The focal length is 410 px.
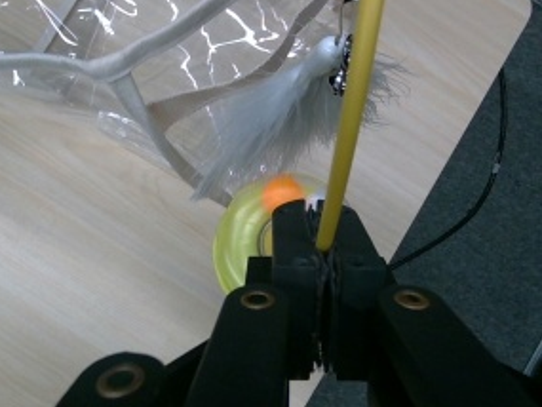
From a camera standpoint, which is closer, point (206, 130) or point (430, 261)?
point (206, 130)

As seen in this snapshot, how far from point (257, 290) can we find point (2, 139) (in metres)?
0.381

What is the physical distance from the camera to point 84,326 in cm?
35.3

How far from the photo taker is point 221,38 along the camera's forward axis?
38.3cm

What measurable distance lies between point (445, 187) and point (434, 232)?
0.121m

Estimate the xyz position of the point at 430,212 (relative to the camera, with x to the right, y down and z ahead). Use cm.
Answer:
(40.4, 2.2, 103.7)

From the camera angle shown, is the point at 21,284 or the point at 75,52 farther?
the point at 75,52

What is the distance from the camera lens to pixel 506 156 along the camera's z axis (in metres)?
1.054

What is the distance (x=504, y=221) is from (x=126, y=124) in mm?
991

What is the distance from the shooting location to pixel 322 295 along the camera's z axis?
3.46 inches

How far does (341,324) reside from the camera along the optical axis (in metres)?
0.082

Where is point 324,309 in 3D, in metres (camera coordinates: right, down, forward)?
(0.011, 0.023, 0.088)

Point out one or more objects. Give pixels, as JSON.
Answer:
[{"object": "yellow wand", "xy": [352, 103]}, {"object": "white feather", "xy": [272, 115]}]

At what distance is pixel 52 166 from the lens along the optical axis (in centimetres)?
36.6

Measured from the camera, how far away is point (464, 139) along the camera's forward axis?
1.059 meters

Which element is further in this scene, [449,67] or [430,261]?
[430,261]

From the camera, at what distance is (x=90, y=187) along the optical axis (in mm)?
366

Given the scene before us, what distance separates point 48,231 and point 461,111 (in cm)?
38.9
